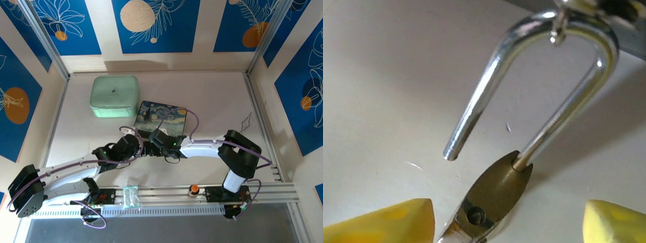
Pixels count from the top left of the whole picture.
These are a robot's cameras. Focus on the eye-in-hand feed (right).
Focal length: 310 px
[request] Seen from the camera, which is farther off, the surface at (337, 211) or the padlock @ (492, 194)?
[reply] The surface at (337, 211).
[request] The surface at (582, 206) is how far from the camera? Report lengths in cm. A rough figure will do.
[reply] 11 cm.
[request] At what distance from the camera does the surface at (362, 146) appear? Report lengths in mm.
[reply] 145 mm.
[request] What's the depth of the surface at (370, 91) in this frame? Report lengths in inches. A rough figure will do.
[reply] 6 in.
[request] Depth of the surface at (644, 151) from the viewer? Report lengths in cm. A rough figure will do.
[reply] 10 cm.
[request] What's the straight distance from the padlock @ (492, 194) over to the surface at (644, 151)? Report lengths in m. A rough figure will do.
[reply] 0.05 m.
